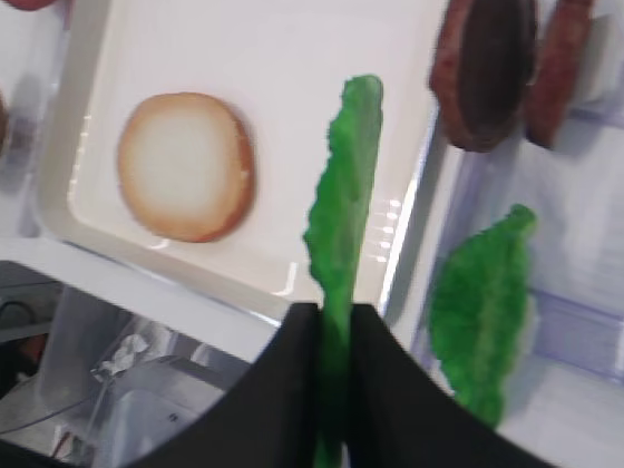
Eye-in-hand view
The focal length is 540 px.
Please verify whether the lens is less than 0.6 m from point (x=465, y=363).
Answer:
Yes.
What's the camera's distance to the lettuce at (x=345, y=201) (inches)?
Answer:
The camera is 4.3 in from the lettuce at (x=345, y=201).
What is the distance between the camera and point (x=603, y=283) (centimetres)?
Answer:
Point (x=603, y=283) sits about 27.8 cm away.
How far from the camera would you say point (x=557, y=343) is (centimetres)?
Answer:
28.6 cm from the camera.
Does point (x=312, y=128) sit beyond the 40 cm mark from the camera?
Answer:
No.
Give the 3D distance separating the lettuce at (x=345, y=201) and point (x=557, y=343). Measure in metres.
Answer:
approx 0.224 m
